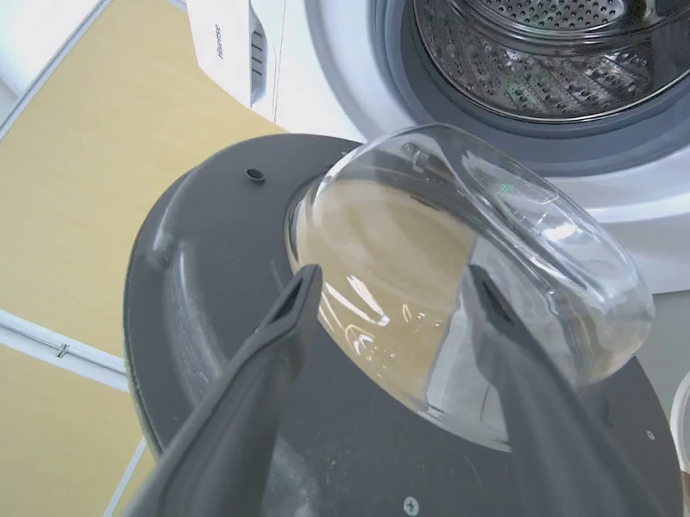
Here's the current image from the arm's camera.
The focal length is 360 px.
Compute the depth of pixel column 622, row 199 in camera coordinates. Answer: 0.387m
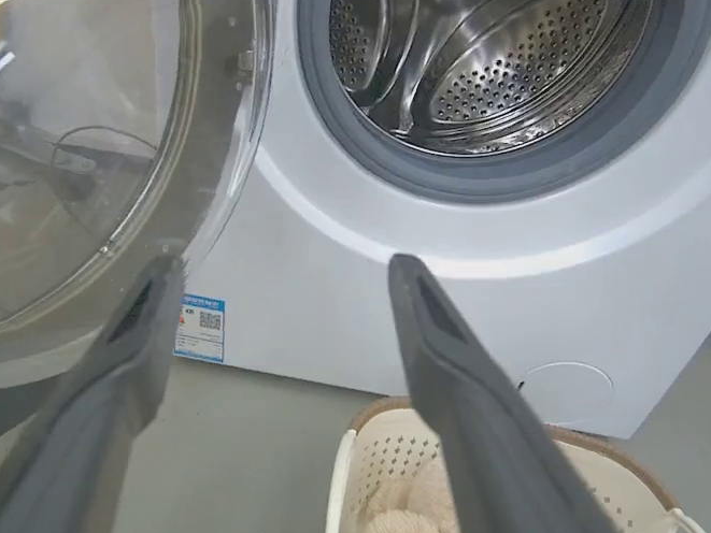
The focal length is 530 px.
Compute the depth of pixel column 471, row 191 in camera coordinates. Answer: 0.535m
